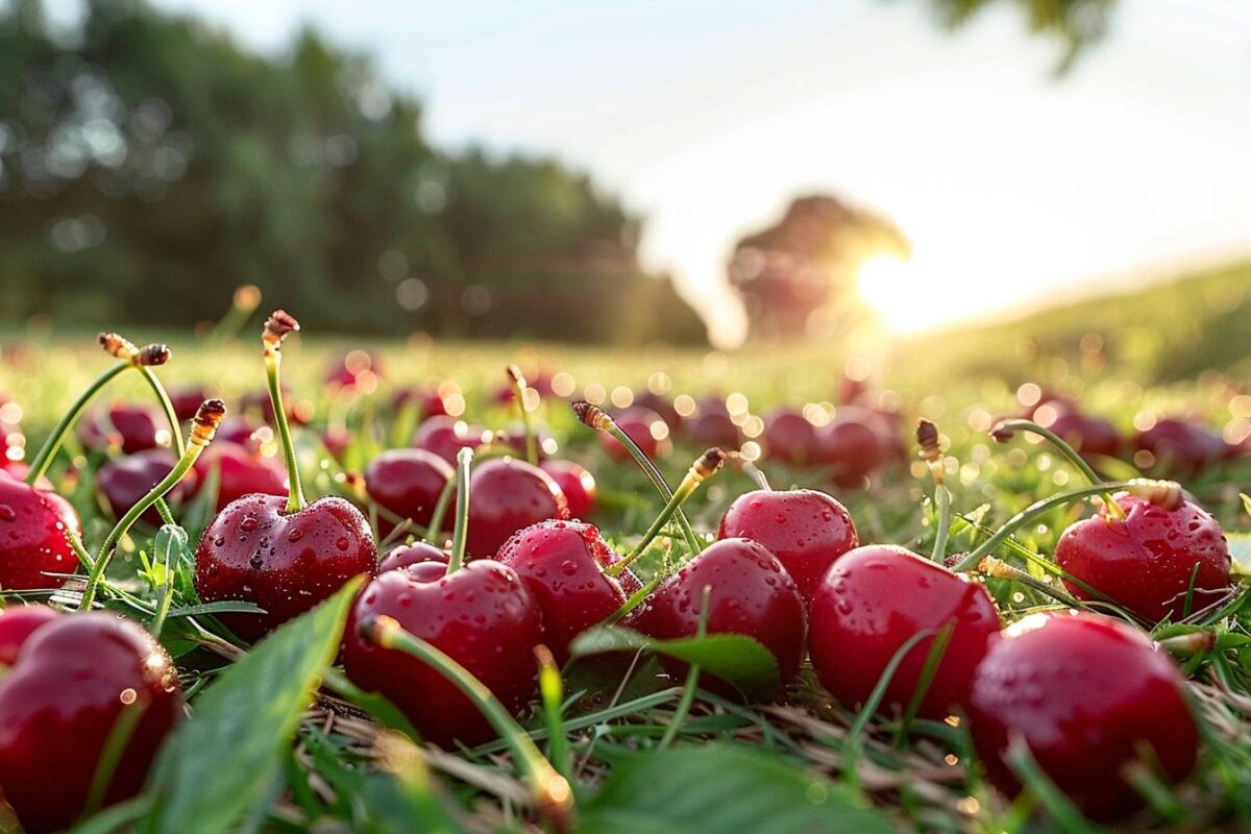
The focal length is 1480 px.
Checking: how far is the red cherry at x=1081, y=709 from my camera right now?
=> Estimated at 6.3 inches.
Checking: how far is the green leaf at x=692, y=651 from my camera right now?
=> Estimated at 7.0 inches.
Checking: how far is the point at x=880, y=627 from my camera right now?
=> Estimated at 7.2 inches.
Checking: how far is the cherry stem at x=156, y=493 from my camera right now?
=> Estimated at 7.8 inches.
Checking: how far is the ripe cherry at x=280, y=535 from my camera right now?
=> Estimated at 8.1 inches.
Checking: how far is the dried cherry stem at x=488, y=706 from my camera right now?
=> Estimated at 6.1 inches.
